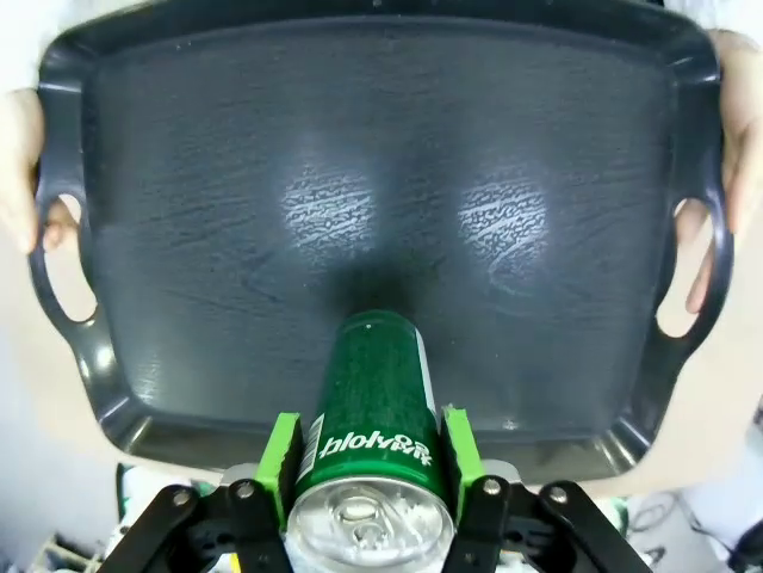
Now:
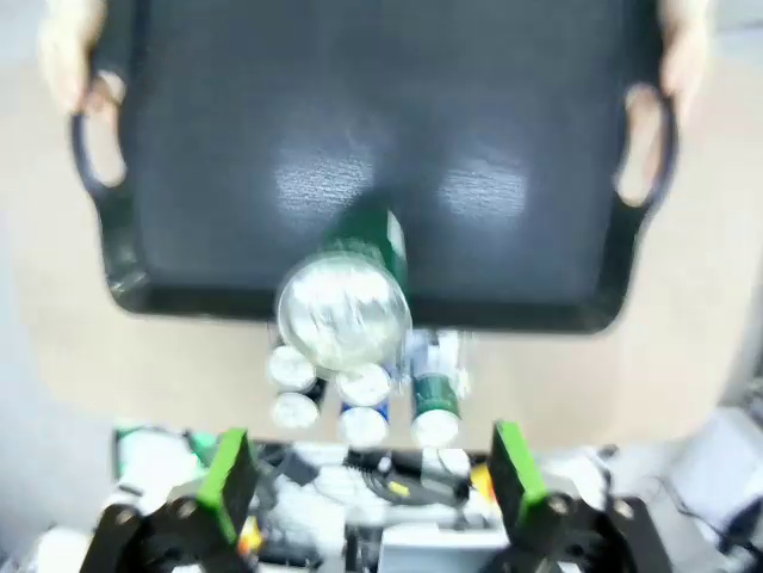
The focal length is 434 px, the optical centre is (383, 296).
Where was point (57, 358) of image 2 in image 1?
[54, 400]
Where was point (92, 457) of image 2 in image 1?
[100, 470]
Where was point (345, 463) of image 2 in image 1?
hidden
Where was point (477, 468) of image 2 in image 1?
hidden
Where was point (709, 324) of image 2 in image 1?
[741, 373]
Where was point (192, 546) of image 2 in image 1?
on the gripper
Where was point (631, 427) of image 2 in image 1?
[653, 478]
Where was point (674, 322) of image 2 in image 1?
[705, 374]
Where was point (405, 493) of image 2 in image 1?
hidden
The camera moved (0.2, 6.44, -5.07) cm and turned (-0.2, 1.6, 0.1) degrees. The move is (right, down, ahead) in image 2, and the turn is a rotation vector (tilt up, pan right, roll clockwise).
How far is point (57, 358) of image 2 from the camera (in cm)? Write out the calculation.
Same point in image 1: (54, 400)
Lens distortion: too large to triangulate
Estimated depth ≈ 58.7 cm
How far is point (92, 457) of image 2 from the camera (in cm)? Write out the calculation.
Same point in image 1: (100, 470)
Lens distortion: too large to triangulate
Estimated depth ≈ 195.9 cm
